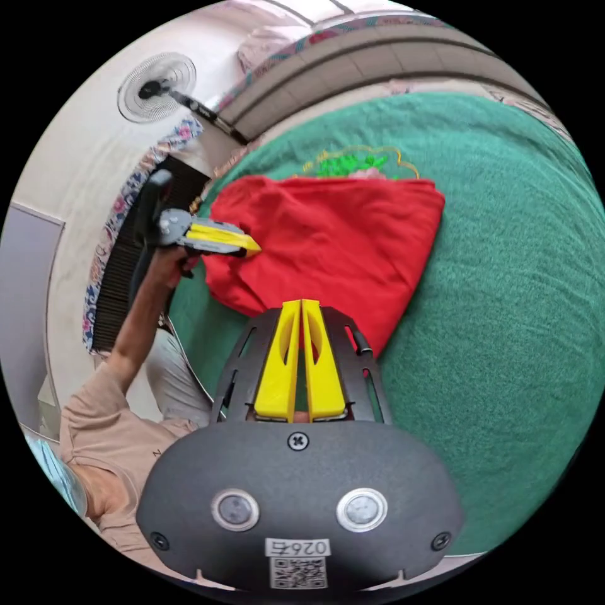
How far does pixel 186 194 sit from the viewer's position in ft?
4.167

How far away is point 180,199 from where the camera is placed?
1250mm

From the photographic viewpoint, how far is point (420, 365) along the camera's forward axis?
0.601 feet

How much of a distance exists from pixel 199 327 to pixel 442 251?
2.303 feet

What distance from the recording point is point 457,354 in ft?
0.517

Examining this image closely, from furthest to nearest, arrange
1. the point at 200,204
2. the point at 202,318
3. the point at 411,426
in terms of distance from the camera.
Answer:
the point at 200,204
the point at 202,318
the point at 411,426

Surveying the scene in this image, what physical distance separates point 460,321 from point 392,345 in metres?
0.094

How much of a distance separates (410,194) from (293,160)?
486 mm

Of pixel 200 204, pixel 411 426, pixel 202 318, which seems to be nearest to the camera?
pixel 411 426

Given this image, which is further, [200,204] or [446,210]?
[200,204]

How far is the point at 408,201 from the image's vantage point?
201 mm

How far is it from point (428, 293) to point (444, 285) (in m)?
0.025

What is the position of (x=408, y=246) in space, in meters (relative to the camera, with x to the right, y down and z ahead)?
(0.133, -0.078, 0.194)

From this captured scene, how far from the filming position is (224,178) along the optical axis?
37.05 inches

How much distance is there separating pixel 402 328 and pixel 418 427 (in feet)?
0.431

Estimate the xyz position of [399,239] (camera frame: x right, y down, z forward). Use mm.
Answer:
(123, -86, 196)

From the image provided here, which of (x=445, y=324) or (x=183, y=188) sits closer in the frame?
(x=445, y=324)

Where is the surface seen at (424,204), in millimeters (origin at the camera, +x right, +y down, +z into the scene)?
(171, -145, 190)

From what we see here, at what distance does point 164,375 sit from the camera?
56.0 cm

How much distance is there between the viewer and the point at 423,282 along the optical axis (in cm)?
20.2

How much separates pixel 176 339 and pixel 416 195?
983 millimetres

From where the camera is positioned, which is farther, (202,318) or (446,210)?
(202,318)

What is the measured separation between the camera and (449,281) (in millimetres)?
180
